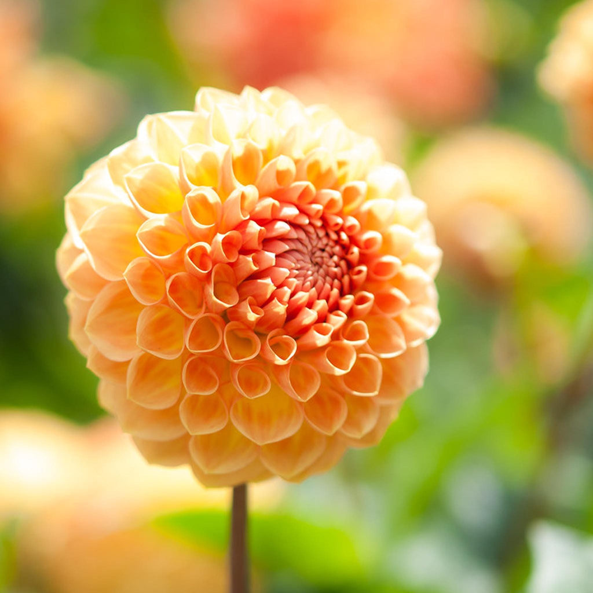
how wide the layered petal spiral at <250, 286> is in mm? Leave out the unit. 94
Checking: how far is the layered petal spiral at <250, 286> from my camera right now in mm? Leave out the unit. 284
How far are the layered petal spiral at <250, 286> and the yellow petal at <140, 415> from each other in mm? Leave out the unit. 43
